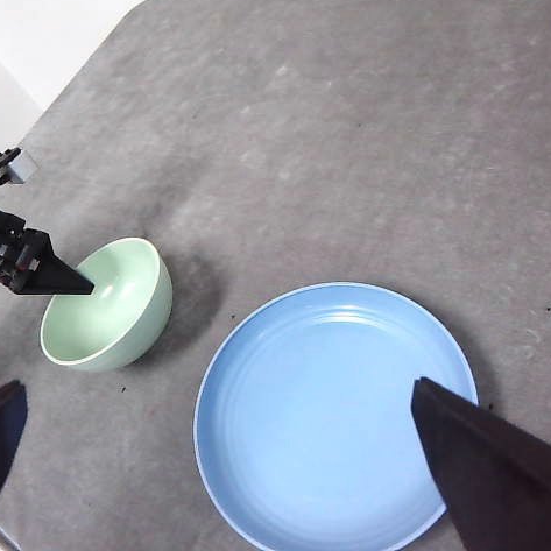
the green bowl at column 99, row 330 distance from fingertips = 42.0 cm
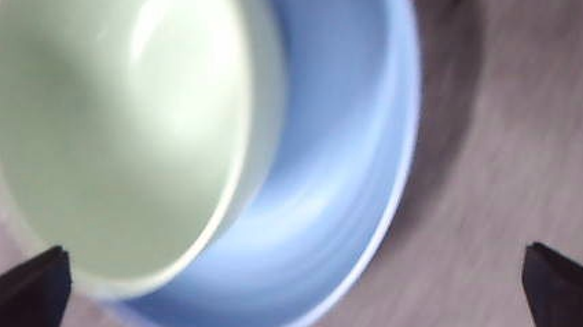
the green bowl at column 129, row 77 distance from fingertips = 17.8 cm
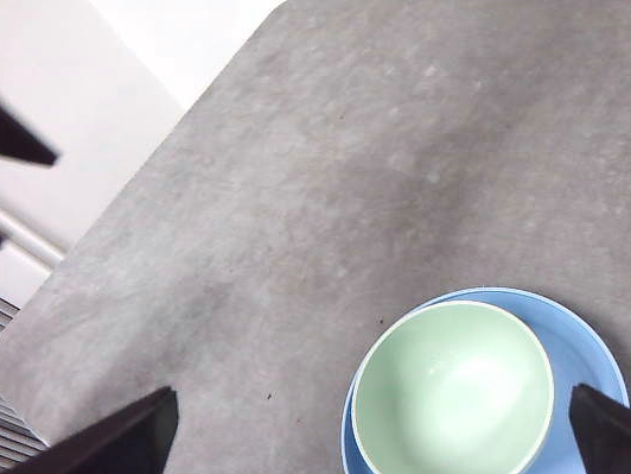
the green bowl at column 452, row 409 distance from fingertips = 28.9 cm
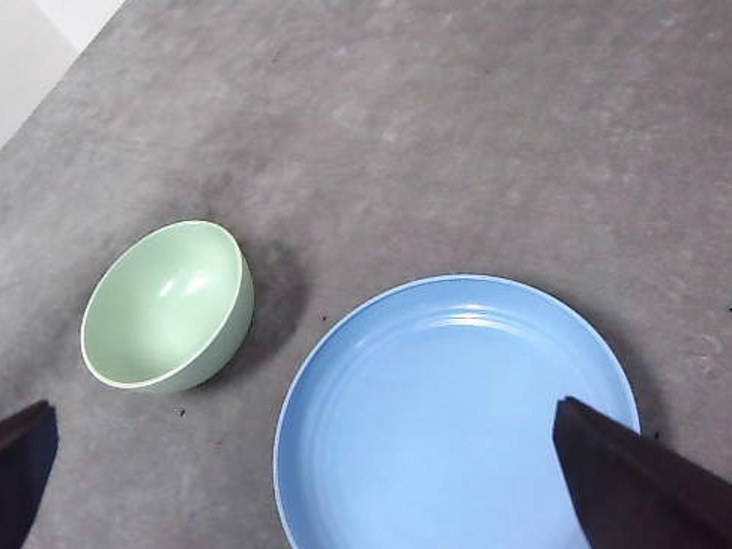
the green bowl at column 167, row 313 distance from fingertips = 43.6 cm
